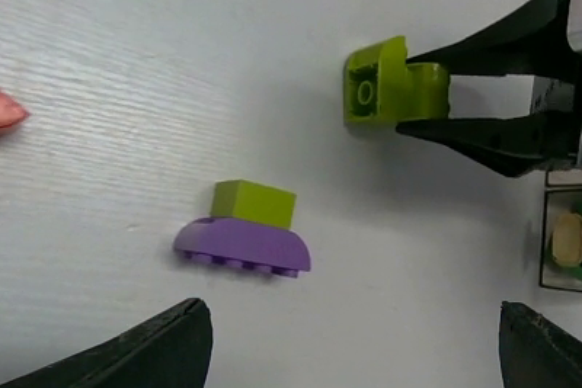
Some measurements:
If I put my fingers on the left side of the purple lego seen at (230, 243), from the camera's view, are they between the purple lego seen at (230, 243) and the green lego seen at (389, 90)?
=> No
With image x growing to the right, if the target is the green lego seen at (389, 90) and the gripper is at the yellow-green brick seen at (240, 199), is the error (target x minus gripper x) negative or positive?
=> Positive
With pixel rows counted downward from the top edge, which has the larger row number, the green lego seen at (389, 90) or the purple lego seen at (230, 243)?
=> The purple lego
Which side of the purple lego seen at (230, 243) is its far side from the gripper, left or right, as the camera sees it?
=> Left
